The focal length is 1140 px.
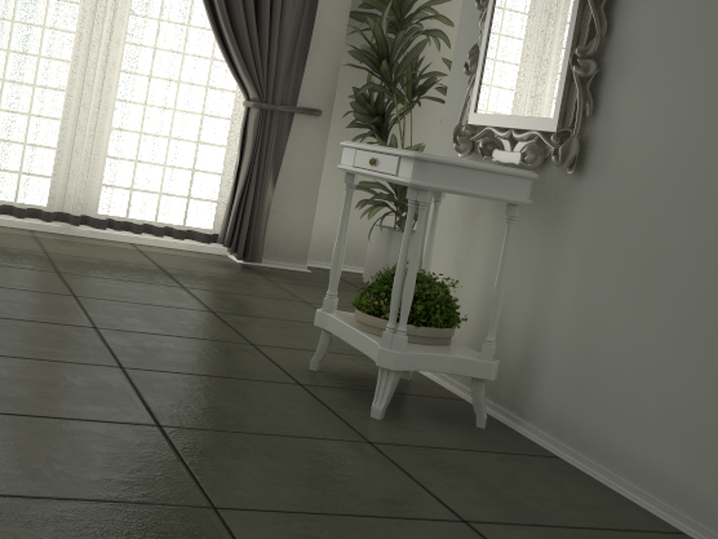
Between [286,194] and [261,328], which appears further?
[286,194]

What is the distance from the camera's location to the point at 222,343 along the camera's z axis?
13.7 feet

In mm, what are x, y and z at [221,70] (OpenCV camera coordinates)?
(-786, -1136, 6431)

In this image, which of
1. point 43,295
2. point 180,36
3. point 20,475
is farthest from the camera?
point 180,36

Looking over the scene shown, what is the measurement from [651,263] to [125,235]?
4.21 metres

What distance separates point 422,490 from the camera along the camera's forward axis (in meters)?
2.80

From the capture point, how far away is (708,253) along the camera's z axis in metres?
2.92

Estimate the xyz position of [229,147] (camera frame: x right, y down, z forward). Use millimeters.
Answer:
(-747, -698, 6506)

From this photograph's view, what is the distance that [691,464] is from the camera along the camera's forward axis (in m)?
2.90

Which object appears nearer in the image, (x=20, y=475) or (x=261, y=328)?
(x=20, y=475)

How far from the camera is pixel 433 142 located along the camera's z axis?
7400 millimetres

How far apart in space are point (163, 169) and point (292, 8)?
1179 mm

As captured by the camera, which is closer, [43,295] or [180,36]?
[43,295]

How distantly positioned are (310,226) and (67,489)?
4.59 m

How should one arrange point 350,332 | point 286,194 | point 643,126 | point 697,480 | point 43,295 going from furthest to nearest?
point 286,194 > point 43,295 > point 350,332 > point 643,126 > point 697,480

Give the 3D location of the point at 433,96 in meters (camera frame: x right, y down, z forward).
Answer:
(0.48, -1.12, 7.35)

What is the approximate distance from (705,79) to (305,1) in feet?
12.5

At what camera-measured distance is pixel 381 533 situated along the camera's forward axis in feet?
8.01

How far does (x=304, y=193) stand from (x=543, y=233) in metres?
3.31

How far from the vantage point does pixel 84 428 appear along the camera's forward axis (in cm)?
280

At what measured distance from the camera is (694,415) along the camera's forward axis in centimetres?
291

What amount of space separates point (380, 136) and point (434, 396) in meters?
3.06

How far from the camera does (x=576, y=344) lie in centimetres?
342
